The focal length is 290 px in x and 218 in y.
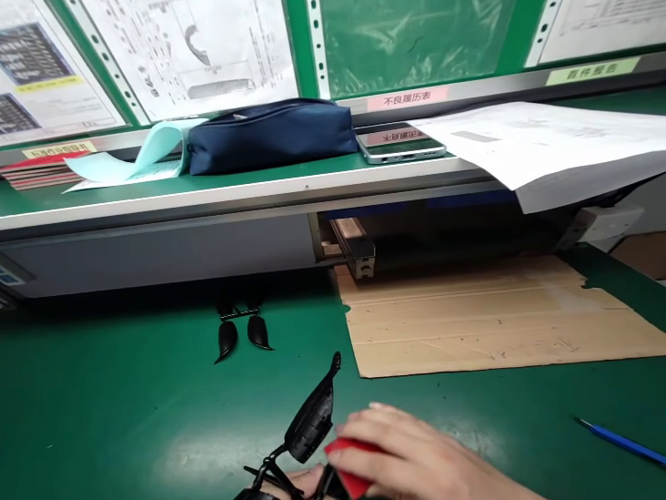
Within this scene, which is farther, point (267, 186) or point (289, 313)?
point (289, 313)

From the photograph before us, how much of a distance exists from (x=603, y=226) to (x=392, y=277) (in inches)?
17.08

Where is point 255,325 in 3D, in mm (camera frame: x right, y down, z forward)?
(-163, 209, 573)

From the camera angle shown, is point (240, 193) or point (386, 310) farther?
point (386, 310)

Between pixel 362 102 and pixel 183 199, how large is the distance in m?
0.302

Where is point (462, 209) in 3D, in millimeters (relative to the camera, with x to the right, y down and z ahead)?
(288, -120, 690)

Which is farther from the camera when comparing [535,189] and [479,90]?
[479,90]

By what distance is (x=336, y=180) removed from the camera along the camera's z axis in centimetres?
30.5

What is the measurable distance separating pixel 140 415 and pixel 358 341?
0.403 m

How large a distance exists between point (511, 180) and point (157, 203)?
34.4 cm

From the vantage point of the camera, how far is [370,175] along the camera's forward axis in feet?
1.006

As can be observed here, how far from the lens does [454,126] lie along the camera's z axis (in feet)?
1.316

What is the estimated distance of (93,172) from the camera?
35.1 cm

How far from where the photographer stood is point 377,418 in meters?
0.252

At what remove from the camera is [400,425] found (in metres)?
0.242

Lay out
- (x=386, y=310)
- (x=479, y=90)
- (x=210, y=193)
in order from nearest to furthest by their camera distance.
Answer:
(x=210, y=193)
(x=479, y=90)
(x=386, y=310)

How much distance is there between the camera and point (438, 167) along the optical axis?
307 mm

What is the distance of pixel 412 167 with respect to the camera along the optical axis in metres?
0.306

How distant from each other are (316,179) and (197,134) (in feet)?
0.459

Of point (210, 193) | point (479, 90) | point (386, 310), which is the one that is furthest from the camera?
point (386, 310)

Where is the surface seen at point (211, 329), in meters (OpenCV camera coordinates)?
(-0.258, 0.224, 0.575)

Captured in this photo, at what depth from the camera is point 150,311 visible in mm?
641

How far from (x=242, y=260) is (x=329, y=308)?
26.7cm
